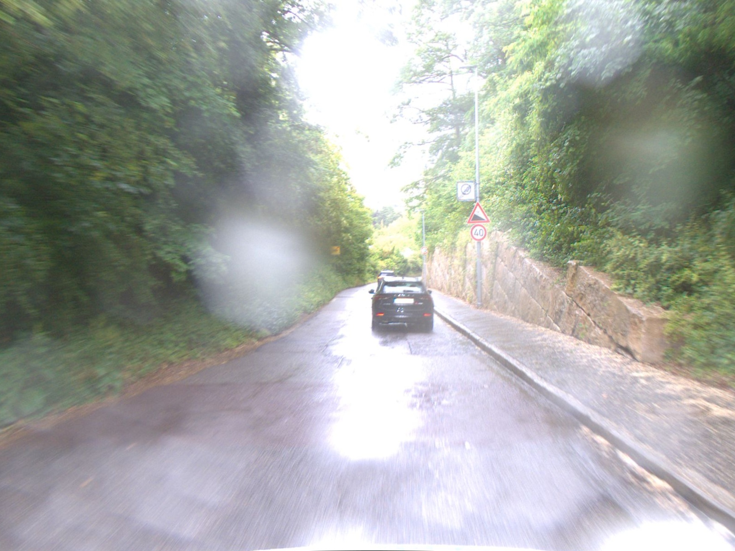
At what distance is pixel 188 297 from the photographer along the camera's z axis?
16172 millimetres

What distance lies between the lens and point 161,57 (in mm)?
6345

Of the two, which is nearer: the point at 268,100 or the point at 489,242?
the point at 268,100

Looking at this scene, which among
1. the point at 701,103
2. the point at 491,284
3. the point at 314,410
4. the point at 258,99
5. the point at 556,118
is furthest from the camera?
the point at 491,284

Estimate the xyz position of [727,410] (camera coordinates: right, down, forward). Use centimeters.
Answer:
(342, 122, 704)

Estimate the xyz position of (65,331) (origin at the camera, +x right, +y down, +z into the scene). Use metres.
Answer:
(-4.33, 0.76, 10.64)

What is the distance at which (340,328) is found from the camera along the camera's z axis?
20848 millimetres

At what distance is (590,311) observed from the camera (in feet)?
44.6

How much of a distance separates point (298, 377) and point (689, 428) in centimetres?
595

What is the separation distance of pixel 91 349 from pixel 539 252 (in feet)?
45.5

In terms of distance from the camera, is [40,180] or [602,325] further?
[602,325]

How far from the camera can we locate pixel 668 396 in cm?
789

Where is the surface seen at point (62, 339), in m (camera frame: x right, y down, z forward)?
(-4.27, 0.85, 10.39)

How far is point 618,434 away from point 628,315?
5.08 meters

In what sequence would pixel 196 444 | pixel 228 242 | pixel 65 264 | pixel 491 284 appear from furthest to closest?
1. pixel 491 284
2. pixel 228 242
3. pixel 65 264
4. pixel 196 444

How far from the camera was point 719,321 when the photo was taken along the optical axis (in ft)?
31.8

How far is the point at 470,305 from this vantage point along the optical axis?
28021mm

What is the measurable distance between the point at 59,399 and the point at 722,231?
9115 mm

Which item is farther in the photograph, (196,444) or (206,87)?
(206,87)

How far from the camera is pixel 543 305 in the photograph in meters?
17.7

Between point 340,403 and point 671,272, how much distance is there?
588cm

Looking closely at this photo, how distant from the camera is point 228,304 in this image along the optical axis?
59.1ft

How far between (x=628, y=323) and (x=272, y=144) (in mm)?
9791
